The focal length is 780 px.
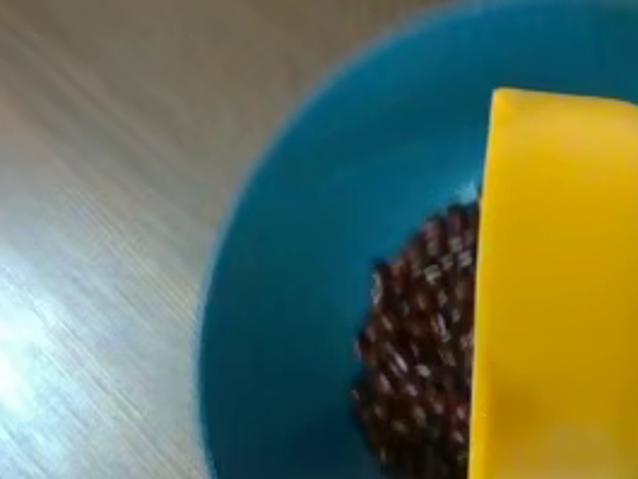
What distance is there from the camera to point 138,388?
337 millimetres

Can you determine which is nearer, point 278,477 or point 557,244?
point 557,244

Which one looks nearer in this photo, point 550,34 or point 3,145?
point 550,34

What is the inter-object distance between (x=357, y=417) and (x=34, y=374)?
0.607 feet

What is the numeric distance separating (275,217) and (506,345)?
120 millimetres

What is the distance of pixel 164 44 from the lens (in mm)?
365

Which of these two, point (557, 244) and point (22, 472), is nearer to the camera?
point (557, 244)

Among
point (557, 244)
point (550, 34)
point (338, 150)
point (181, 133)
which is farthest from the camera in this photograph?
point (181, 133)

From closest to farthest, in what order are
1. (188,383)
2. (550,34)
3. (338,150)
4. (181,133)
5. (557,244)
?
(557,244) → (550,34) → (338,150) → (188,383) → (181,133)

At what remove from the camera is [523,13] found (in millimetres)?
185

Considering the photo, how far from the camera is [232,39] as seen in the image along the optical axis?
13.77 inches

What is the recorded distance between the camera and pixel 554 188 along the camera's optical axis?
10.2 cm

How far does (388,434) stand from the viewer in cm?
23.1

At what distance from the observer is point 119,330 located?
13.65 inches

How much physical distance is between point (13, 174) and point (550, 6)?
281 millimetres

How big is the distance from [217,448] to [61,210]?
20.2 cm

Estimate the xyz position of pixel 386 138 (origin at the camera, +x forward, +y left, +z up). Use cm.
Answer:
(22.0, -1.9, 2.8)

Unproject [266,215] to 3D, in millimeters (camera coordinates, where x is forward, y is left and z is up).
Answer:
(210, 12, 6)

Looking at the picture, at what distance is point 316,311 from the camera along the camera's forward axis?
0.749 ft

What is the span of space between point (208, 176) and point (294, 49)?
0.207 ft

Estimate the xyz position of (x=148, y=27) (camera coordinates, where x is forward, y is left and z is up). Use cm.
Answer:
(37.1, 7.1, 9.1)

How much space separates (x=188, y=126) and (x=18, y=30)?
110 mm

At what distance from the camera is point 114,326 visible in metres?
0.348
